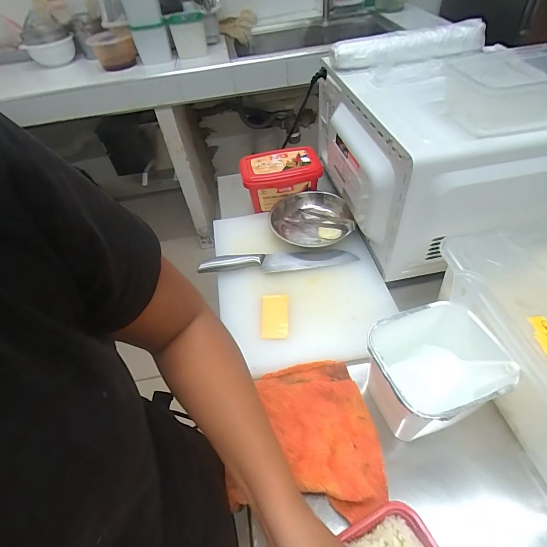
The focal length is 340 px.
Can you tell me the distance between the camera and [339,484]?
0.378 m

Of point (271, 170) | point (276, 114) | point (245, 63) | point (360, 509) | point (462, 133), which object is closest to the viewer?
point (360, 509)

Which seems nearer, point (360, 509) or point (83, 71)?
point (360, 509)

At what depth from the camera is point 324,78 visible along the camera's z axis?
0.649m

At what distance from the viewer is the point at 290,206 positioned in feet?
2.267

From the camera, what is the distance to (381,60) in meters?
0.588

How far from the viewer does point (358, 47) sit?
57.7cm

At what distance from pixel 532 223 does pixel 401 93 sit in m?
0.278

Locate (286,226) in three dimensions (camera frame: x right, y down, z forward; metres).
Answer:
(0.025, -0.094, 0.679)

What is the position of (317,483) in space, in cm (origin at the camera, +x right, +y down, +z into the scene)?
(4.8, 22.7, 36.9)

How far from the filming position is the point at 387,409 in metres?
0.441

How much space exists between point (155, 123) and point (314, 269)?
1249 millimetres

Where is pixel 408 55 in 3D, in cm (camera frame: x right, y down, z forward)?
(23.2, -37.4, 58.8)

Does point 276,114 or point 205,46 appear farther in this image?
point 276,114

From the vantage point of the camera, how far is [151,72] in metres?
1.217

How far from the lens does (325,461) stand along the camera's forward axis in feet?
1.301

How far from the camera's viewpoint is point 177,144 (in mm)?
1326

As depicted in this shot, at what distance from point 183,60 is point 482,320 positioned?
4.210 feet

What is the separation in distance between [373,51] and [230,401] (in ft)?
1.978

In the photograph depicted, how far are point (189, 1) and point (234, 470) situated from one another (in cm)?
161.6

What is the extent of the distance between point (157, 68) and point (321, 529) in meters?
1.443

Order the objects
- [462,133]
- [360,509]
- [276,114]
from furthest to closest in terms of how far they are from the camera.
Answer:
1. [276,114]
2. [462,133]
3. [360,509]

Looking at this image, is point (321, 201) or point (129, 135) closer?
point (321, 201)
